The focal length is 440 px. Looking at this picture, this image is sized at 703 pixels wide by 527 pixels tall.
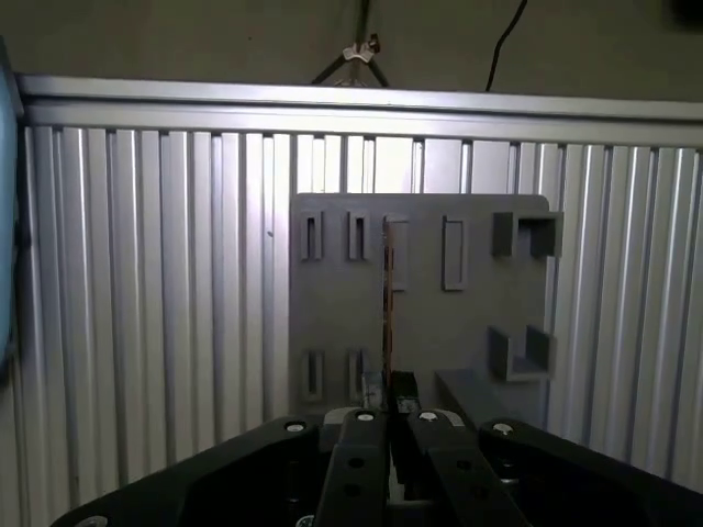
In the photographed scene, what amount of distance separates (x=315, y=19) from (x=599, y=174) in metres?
0.91

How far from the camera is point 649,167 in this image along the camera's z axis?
36.0cm

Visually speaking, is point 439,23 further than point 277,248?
Yes

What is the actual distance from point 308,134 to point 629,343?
1.062 feet

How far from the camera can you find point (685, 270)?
1.205ft

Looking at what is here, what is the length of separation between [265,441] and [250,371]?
26.2 centimetres

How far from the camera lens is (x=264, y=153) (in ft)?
1.11

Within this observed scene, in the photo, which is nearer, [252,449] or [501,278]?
[252,449]

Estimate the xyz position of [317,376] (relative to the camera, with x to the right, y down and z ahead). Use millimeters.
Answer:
(-26, 82, 331)

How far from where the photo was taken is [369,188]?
0.34 m

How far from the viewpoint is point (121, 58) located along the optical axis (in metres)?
1.03

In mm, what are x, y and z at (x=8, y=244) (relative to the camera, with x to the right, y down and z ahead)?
(-238, -17, 297)

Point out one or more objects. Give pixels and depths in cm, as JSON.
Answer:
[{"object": "grey fixture tray", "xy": [330, 318], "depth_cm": 34.7}]

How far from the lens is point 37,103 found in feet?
1.07

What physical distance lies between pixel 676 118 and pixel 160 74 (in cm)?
105.9

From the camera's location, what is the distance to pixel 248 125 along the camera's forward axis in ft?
1.10

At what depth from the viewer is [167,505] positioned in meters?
0.08

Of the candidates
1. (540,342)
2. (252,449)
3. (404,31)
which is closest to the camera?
(252,449)
